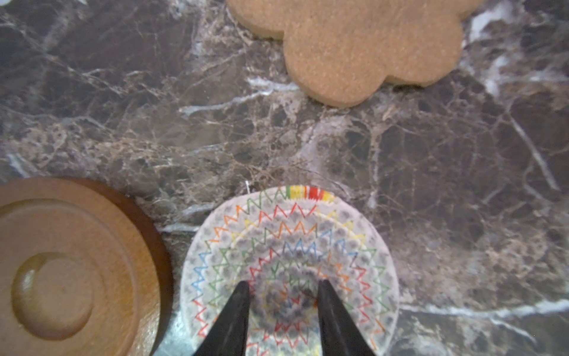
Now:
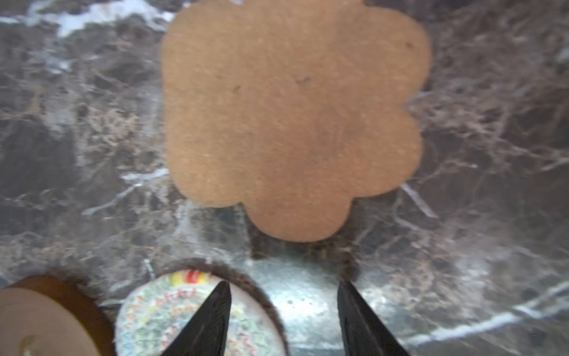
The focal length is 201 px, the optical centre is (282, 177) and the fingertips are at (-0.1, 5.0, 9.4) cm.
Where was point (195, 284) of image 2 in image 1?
[318, 200]
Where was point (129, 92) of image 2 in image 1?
out of view
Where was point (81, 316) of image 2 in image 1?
[142, 228]
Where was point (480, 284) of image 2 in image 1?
out of view
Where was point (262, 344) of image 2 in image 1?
[380, 282]
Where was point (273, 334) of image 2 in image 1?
[395, 271]
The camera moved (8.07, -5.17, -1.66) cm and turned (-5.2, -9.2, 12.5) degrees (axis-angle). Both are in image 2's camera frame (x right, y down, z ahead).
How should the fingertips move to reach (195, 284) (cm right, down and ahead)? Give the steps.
Match in image 1: (318, 200)
Lens distortion: small
With the camera's turn undone = (318, 200) rotated by (5.2, 9.2, -12.5) degrees = (354, 170)
Shift in x = 354 - 195 = 159 px
Pixels from centre = 354 - 282 = 72 px
Depth = (focal length * move right - pixels from centre * move ahead) / shift = (201 * 8.07 - 72 * (-1.66)) / 159 = (1622.07 - (-119.52)) / 159 = 1741.59 / 159 = 11.0 cm
Right of the camera ~ -4.7 cm
Down from the camera ~ 5.4 cm
From the fingertips = (right, down, depth) - fingertips = (-4.7, 5.4, 11.0) - (-0.1, 5.0, 9.4) = (-4.6, 0.4, 1.6) cm
Would closing now pinch that exact spot? maybe
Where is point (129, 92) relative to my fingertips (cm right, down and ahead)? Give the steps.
Match in image 1: out of view, so can't triangulate
Depth ~ 10.8 cm
Right of the camera ~ -8.3 cm
Down from the camera ~ -4.3 cm
From the fingertips = (right, down, depth) - fingertips = (-8.3, -4.3, 10.8) - (-0.1, 5.0, 9.4) = (-8.2, -9.3, 1.4) cm
Would closing now pinch that exact spot? no
